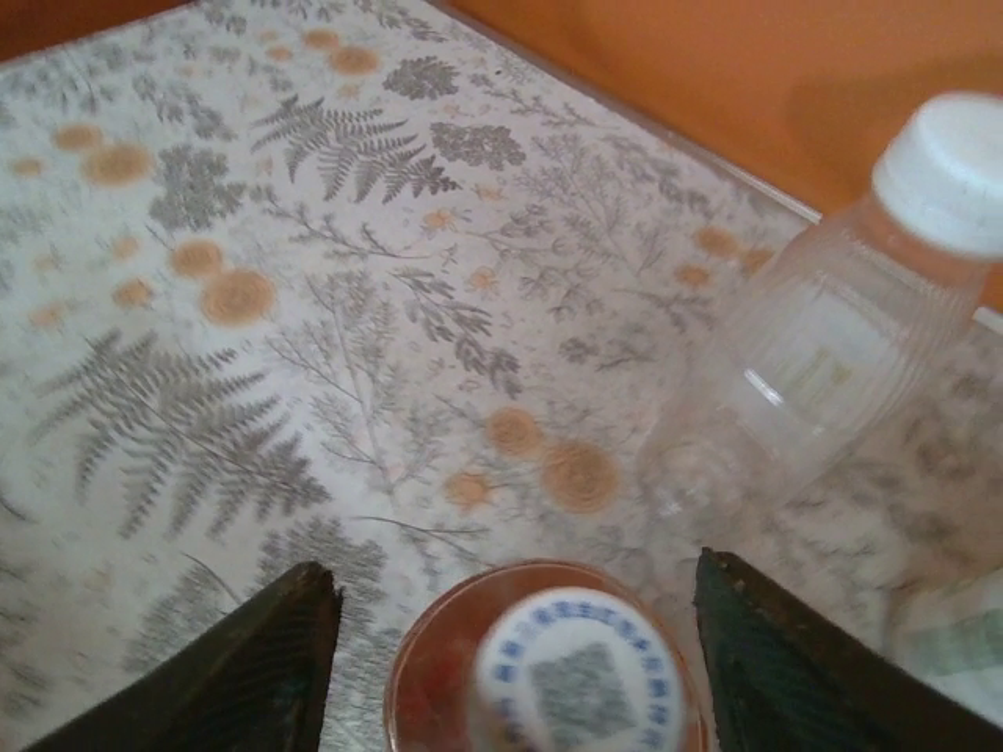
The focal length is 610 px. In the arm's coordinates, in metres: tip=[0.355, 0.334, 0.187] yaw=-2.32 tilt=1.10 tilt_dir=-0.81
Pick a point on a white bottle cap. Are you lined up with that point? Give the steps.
White bottle cap: pixel (937, 176)
Where the gripper would land if lowered straight down: (468, 726)
Error right in the picture ≈ 0.094 m
Error up in the picture ≈ 0.086 m
Picture right, in the arm's axes = (cos(yaw), sin(yaw)) = (cos(-2.32), sin(-2.32)) = (-0.681, -0.732)
Picture up, in the arm's axes = (-sin(yaw), cos(yaw)) = (0.732, -0.681)
Move = error right × picture right + error up × picture up = 0.094 × (-0.681, -0.732) + 0.086 × (0.732, -0.681) = (-0.001, -0.127) m
New position = tip + move = (0.355, 0.334) + (-0.001, -0.127) = (0.354, 0.207) m
Distance to move = √((-0.001)² + (-0.127)²) = 0.127 m
Lined up (within 0.02 m)? 0.127 ≥ 0.02, so no
